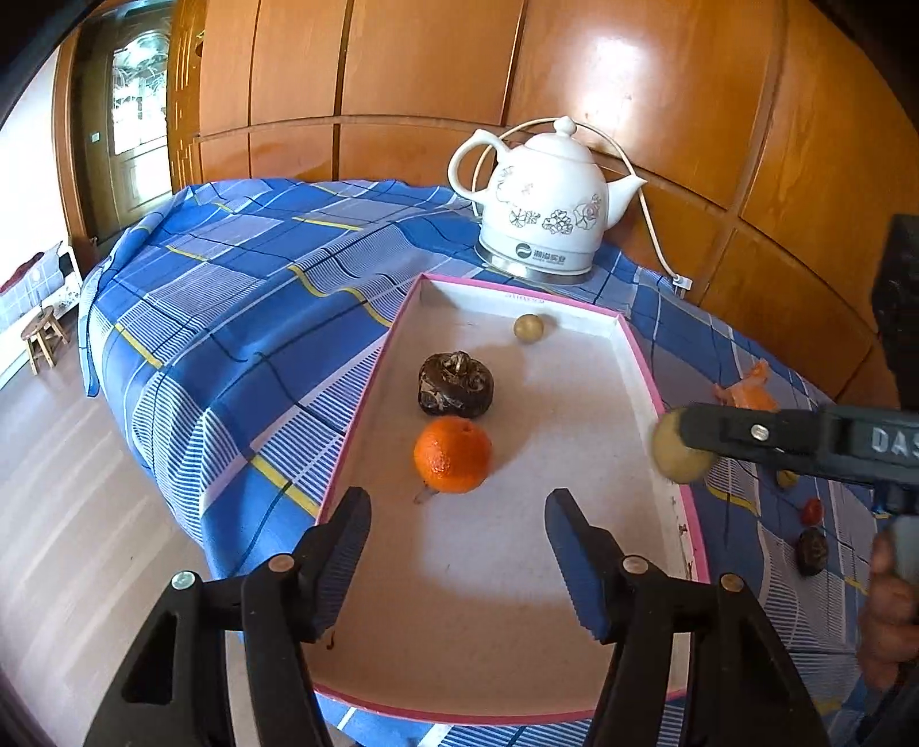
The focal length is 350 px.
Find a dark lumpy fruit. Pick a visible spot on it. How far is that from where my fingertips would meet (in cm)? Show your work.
Where the fingertips would meet: pixel (456, 493), depth ~ 13.1 cm
Dark lumpy fruit: pixel (454, 382), depth ~ 20.9 cm
Forward = object depth - fingertip depth = 20.9 - 13.1 = 7.8 cm
Right of the fingertips ~ -0.1 cm
Down from the fingertips ~ -4.6 cm
Distance = sqrt(forward**2 + right**2 + down**2) = sqrt(7.8**2 + (-0.1)**2 + (-4.6)**2) = 9.1 cm
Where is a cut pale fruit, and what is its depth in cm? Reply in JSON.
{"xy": [681, 462], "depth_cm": 12.5}
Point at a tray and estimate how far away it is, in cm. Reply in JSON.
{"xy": [458, 623], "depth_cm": 13.7}
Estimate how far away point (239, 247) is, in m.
0.39
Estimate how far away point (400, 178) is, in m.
0.60
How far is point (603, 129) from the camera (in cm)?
37.9
